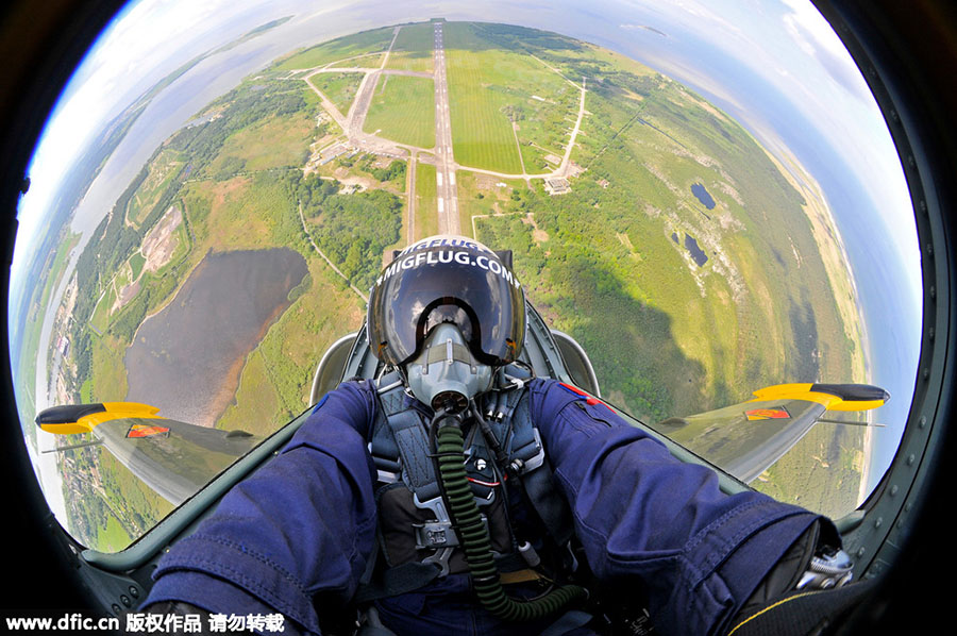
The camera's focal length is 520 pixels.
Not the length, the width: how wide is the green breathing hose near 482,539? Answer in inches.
~1.5 in

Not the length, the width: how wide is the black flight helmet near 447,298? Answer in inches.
~10.6 in

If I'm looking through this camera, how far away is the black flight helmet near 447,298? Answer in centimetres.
~89.3 cm

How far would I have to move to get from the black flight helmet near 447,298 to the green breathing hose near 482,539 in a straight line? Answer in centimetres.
~38.6 cm

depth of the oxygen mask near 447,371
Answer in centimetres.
~82.5 cm

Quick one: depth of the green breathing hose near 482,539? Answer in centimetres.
~75.2 cm

